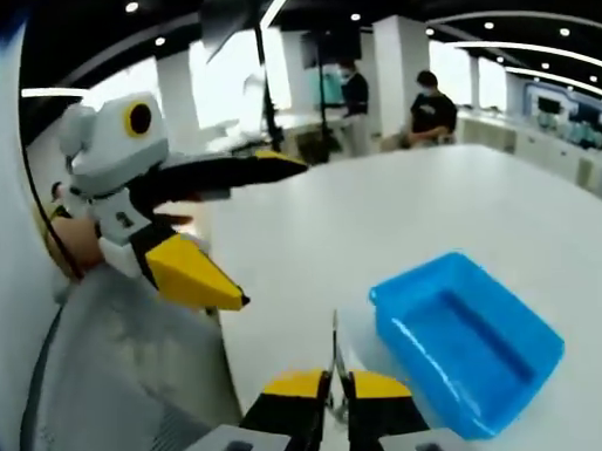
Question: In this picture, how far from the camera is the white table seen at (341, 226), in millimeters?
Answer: 423 mm.

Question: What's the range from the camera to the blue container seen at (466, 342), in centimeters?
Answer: 18.6 cm.

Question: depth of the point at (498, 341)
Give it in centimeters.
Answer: 17.1 cm.

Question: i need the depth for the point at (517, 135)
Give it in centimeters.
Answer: 165.8 cm.

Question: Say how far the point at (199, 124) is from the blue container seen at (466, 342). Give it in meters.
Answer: 4.203 m.

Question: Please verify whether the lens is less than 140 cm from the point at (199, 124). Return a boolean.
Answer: False

